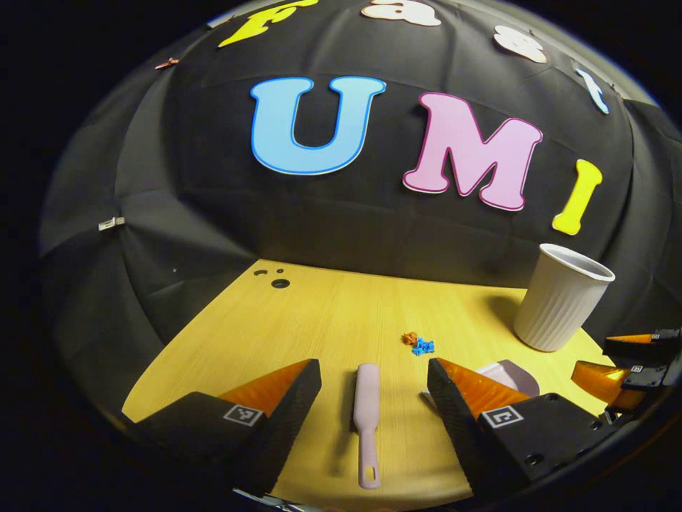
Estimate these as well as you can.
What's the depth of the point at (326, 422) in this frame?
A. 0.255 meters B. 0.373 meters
A
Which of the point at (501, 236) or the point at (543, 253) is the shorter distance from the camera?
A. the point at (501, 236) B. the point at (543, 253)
B
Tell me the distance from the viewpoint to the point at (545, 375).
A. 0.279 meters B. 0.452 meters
A
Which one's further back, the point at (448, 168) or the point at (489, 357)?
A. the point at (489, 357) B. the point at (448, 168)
B
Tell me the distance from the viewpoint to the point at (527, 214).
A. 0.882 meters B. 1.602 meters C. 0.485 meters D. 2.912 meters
C
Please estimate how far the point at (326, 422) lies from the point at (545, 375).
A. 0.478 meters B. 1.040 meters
A
